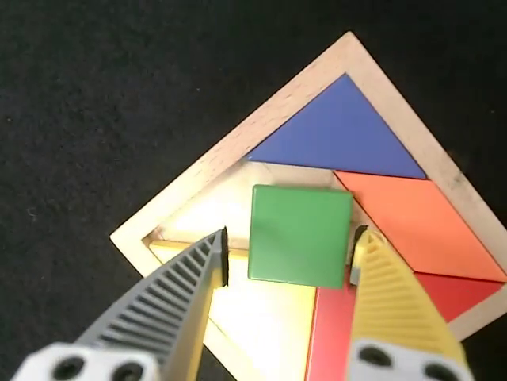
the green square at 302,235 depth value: 13 centimeters.
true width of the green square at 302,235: 3 centimeters.
